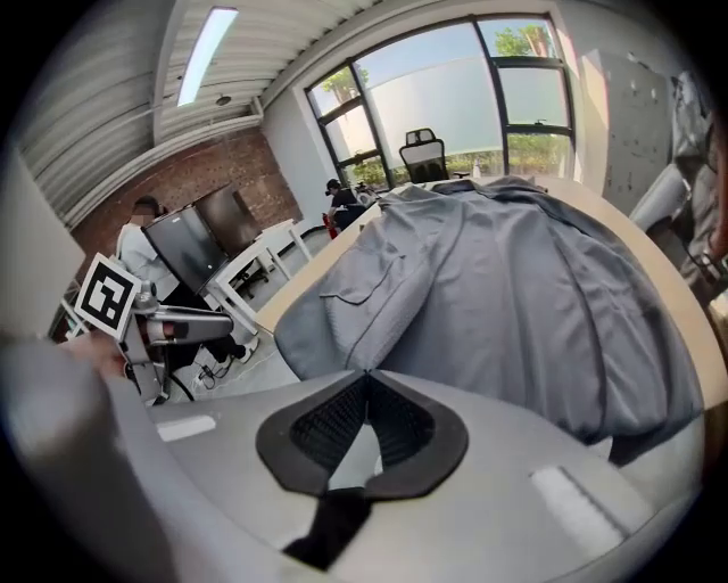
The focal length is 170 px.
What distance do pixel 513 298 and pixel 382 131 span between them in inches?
112.61

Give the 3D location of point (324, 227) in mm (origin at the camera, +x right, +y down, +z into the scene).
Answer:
(-909, -1225, 3420)

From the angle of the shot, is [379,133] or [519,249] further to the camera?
[379,133]

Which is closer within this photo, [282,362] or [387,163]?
[282,362]

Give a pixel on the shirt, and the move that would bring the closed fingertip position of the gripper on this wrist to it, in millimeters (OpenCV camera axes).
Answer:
(512, 284), offset (208, -55, 92)

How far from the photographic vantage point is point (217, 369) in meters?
1.323

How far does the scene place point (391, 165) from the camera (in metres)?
2.290

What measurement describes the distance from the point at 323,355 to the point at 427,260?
234 mm

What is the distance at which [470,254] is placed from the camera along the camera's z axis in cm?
28.4

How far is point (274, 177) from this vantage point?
9.019 feet

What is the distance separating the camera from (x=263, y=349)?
54.14 inches

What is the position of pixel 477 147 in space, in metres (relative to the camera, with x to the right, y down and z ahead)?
(1.378, -1.751, 1.597)

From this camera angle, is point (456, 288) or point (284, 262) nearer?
point (456, 288)

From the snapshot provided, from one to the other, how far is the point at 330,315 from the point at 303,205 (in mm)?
3663

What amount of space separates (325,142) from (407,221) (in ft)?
9.929

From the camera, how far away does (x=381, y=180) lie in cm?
254.8

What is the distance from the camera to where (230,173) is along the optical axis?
208.6 centimetres

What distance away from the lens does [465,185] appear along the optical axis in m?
0.555
